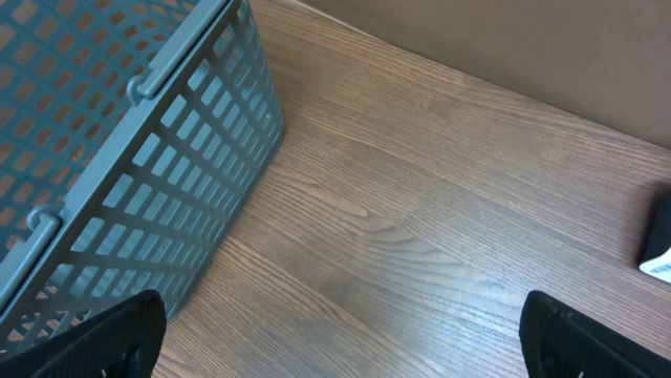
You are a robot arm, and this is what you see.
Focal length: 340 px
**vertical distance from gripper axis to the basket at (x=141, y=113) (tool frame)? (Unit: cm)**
1.9 cm up

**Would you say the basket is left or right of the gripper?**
Left

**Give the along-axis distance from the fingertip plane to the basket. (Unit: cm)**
Around 15.1 cm

